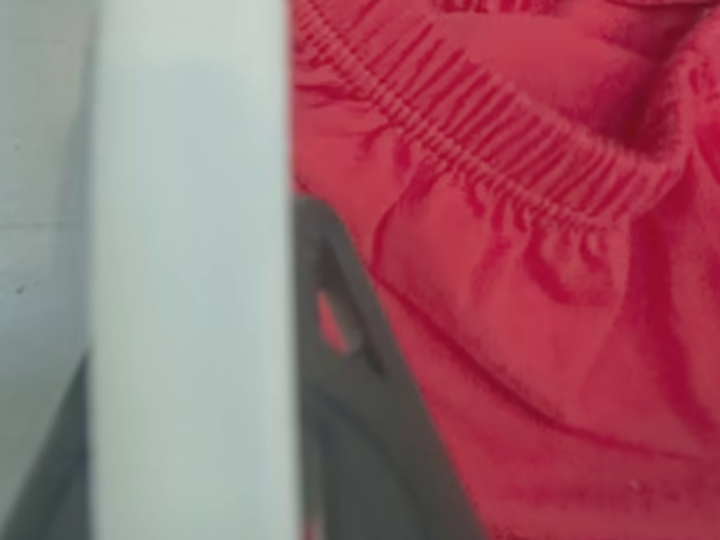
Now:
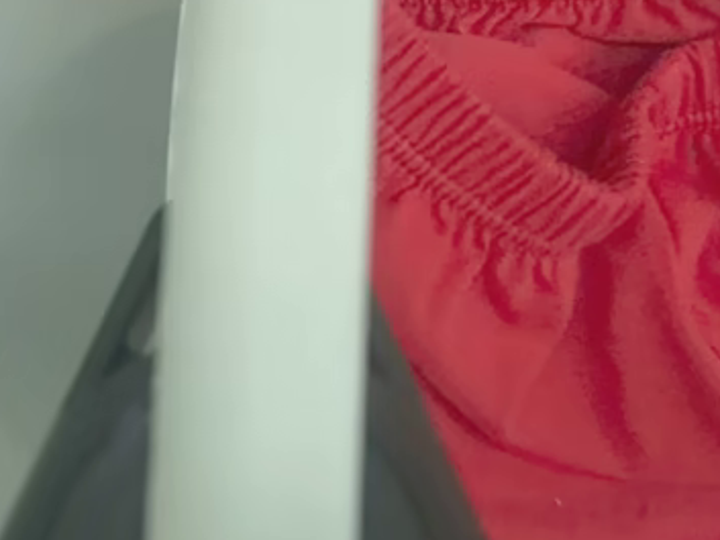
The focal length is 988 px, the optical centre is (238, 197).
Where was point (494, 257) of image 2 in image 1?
moved
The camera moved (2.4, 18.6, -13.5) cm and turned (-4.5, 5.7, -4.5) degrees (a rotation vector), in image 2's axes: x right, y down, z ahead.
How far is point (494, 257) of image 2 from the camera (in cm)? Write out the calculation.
Match in image 1: it moved, so can't triangulate
Estimated depth ≈ 16.5 cm
